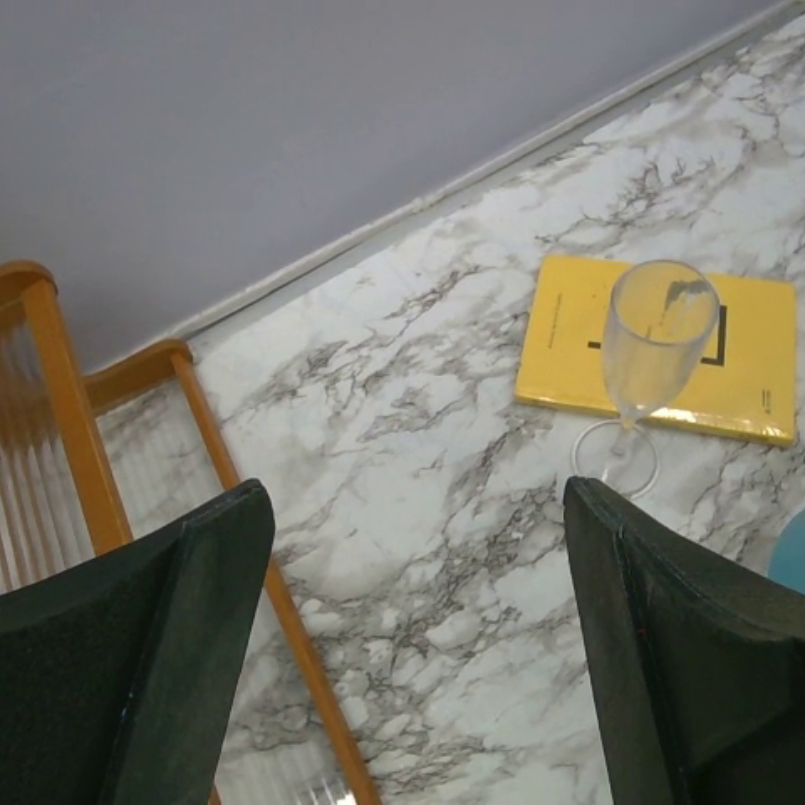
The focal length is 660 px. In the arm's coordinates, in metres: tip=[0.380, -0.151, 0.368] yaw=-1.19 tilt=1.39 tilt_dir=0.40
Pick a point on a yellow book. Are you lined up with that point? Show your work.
Yellow book: at (738, 394)
Where the gripper would land if lowered vertically: (489, 685)
Offset right in the picture ≈ 0.206 m
Offset up in the picture ≈ 0.204 m
Picture right, in the arm's axes = (cos(yaw), sin(yaw)) = (cos(-1.19), sin(-1.19)) = (0.372, -0.928)
Picture up, in the arm's axes = (-sin(yaw), cos(yaw)) = (0.928, 0.372)
Move = offset right × picture right + offset up × picture up = 0.206 × (0.372, -0.928) + 0.204 × (0.928, 0.372) = (0.266, -0.115) m
Target = tip + move = (0.380, -0.151) + (0.266, -0.115) = (0.646, -0.266) m
Distance to move = √(0.266² + (-0.115)²) = 0.290 m
Lined up (within 0.02 m)? 0.290 ≥ 0.02, so no
